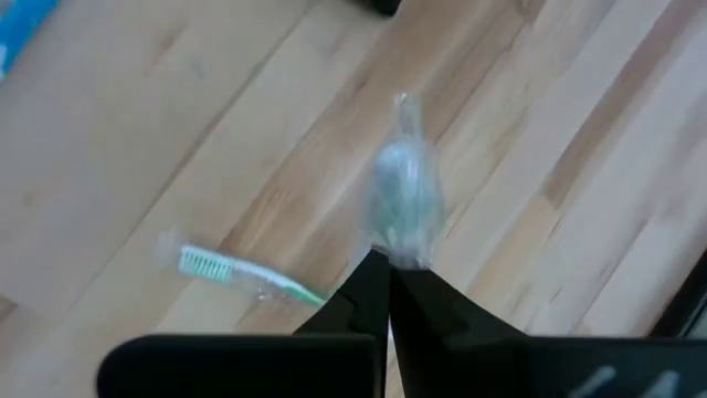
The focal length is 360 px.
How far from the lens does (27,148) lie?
18.3cm

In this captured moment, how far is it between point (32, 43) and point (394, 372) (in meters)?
0.302

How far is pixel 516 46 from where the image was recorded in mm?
265

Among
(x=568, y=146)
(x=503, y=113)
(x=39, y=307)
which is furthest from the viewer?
(x=568, y=146)

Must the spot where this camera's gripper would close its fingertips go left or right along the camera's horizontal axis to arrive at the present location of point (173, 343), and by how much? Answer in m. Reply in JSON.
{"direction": "left", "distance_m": 0.028}

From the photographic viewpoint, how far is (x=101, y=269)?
20.2cm

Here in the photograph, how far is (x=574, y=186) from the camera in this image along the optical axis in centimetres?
30.5

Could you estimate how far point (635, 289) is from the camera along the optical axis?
35.1cm

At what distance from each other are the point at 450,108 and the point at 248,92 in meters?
0.139

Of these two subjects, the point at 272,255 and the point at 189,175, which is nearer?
the point at 189,175

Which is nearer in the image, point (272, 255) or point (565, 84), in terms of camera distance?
point (272, 255)

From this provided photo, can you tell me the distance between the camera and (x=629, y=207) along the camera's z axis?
1.082 feet

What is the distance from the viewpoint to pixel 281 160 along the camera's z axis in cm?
22.4

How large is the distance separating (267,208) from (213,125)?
59mm

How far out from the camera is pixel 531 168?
28.7cm

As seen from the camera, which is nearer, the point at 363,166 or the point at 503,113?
the point at 363,166

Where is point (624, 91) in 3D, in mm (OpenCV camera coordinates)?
(233, -94, 305)

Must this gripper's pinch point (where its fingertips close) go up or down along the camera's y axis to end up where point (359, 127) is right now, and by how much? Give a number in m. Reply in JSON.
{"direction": "up", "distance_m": 0.066}

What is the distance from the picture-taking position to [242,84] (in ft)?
0.690

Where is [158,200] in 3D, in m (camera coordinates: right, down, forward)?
(-0.113, 0.000, 0.206)

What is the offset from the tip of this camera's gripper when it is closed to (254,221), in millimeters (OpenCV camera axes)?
(-73, -5, 116)

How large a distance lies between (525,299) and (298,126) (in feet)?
0.786

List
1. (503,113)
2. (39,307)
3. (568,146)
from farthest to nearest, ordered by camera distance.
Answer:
(568,146) > (503,113) > (39,307)

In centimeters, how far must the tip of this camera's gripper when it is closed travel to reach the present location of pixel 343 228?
13.7

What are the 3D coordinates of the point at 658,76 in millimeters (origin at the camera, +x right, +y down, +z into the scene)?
(271, -109, 315)

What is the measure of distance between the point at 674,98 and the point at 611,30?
101mm

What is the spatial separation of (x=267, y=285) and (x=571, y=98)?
0.276 m
